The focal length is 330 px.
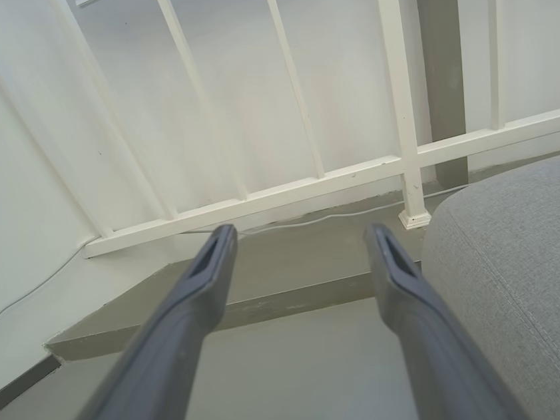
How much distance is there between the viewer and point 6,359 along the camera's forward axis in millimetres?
782

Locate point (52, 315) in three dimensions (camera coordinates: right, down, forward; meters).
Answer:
(-0.576, 0.267, 0.832)

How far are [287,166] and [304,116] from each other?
0.307 metres

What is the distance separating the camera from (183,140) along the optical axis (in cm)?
95.7

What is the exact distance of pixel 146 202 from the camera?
0.926 m

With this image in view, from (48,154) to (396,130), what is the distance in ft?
2.539

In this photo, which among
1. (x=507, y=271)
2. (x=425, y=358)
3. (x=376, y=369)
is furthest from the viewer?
(x=376, y=369)

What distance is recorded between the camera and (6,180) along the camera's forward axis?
722 millimetres

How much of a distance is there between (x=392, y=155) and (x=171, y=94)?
60.6cm

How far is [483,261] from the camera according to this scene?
0.310m

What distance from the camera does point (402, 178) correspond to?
72.6 cm

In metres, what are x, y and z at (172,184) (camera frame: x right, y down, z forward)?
(-0.316, -0.076, 0.973)

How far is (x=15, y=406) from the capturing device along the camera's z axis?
78.3 centimetres

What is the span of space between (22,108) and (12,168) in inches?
5.36

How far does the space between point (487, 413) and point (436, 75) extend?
90.0 centimetres

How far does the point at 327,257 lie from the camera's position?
770 millimetres

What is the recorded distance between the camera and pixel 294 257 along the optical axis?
0.813m

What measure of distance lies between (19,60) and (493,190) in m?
0.919

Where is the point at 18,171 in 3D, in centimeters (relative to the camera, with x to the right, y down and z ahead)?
(-58.4, -8.7, 73.4)

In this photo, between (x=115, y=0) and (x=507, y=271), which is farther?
(x=115, y=0)

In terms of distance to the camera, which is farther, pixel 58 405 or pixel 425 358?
pixel 58 405

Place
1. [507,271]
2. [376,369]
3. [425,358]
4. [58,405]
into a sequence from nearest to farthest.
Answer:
[425,358] → [507,271] → [376,369] → [58,405]

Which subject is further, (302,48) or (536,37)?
(302,48)
